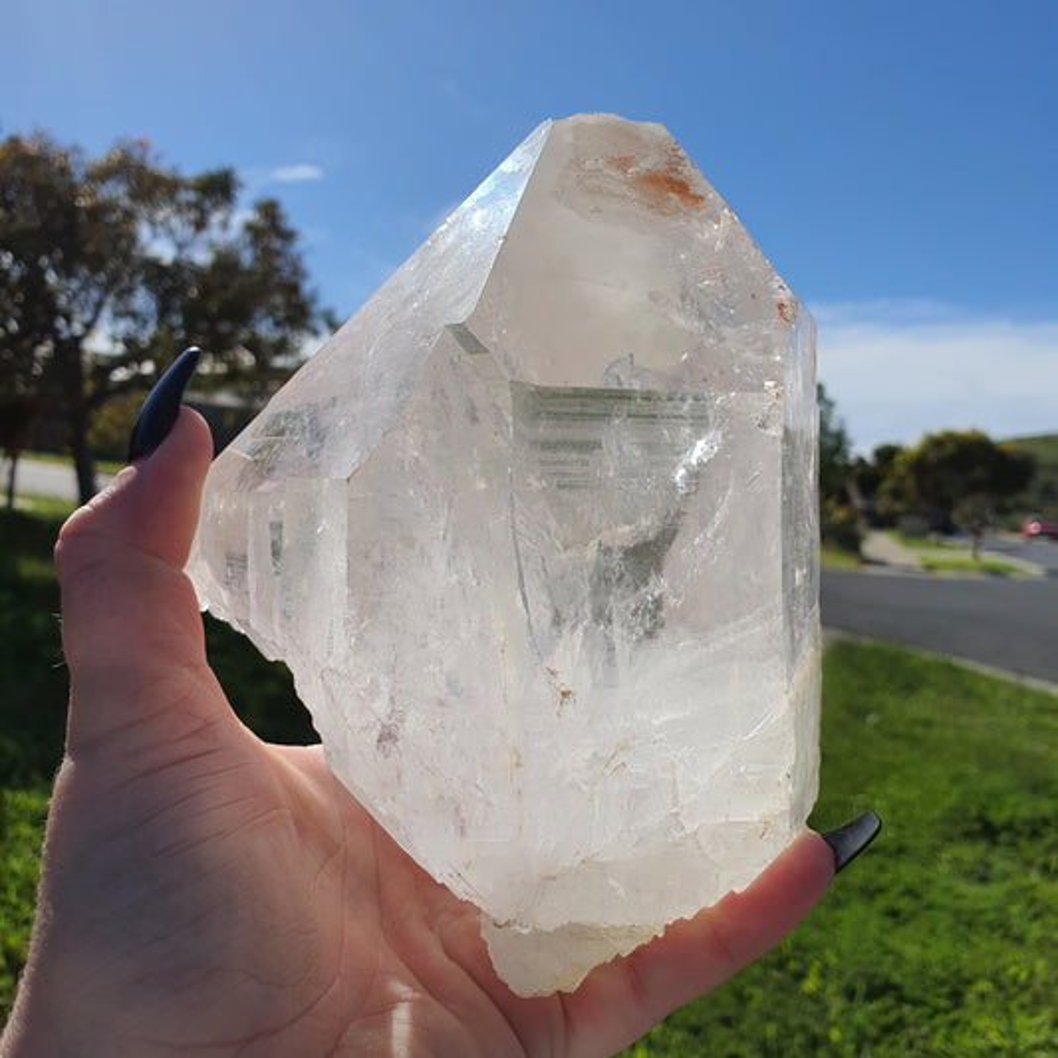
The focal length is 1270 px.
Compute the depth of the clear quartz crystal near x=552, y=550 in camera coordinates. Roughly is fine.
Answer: roughly 22 cm
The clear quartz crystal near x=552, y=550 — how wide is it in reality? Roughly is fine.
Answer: roughly 11 cm
